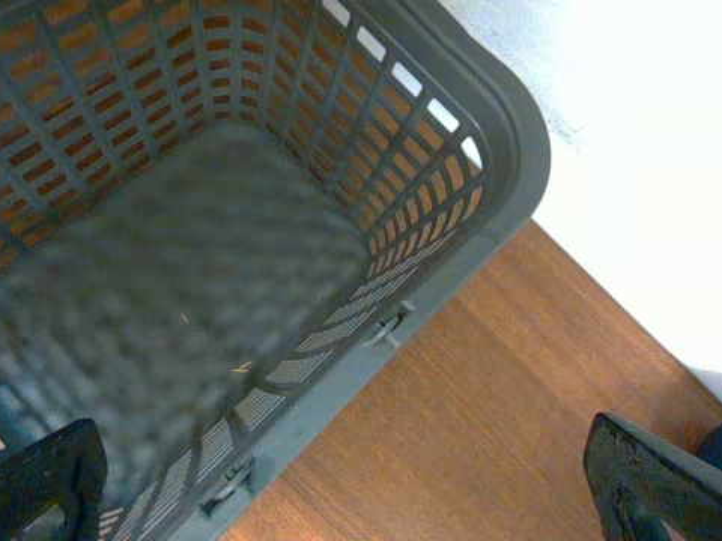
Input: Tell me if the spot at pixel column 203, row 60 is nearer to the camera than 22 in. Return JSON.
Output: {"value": true}
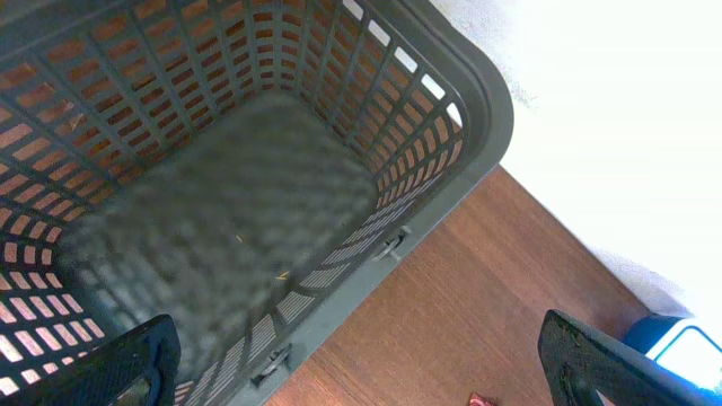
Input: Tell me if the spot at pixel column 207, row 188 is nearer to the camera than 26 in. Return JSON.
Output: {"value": true}
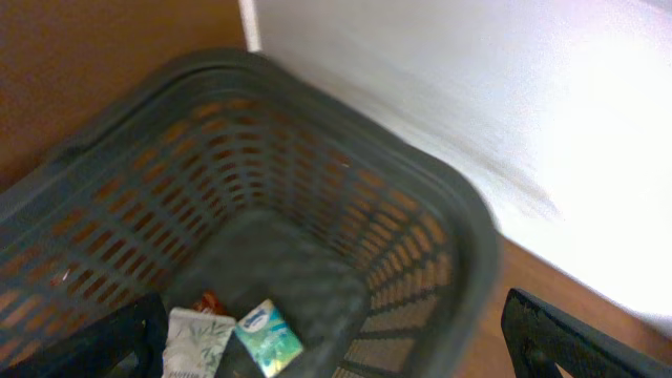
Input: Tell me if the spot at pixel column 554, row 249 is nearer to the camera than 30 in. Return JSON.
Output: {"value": true}
